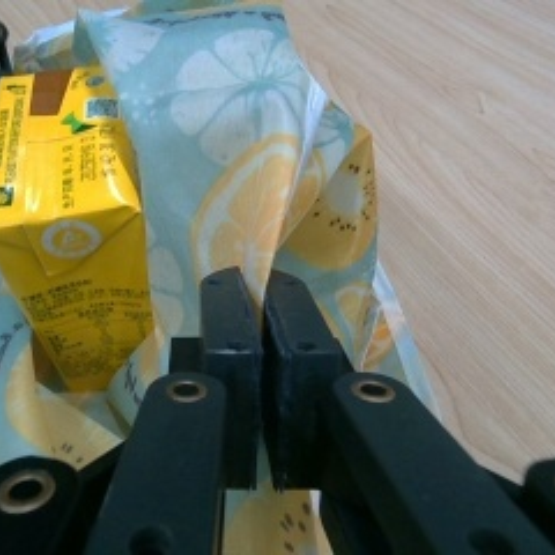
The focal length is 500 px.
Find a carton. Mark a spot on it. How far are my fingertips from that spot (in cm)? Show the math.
Where the fingertips would meet: pixel (244, 306), depth ~ 11.2 cm
Carton: pixel (56, 218), depth ~ 11.9 cm
Forward = object depth - fingertip depth = 11.9 - 11.2 = 0.7 cm
Right of the fingertips ~ -4.4 cm
Down from the fingertips ~ -2.0 cm
Total distance = sqrt(forward**2 + right**2 + down**2) = sqrt(0.7**2 + (-4.4)**2 + (-2.0)**2) = 4.9 cm
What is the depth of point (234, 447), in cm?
7.9
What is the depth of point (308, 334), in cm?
8.2
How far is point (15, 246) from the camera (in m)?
0.124
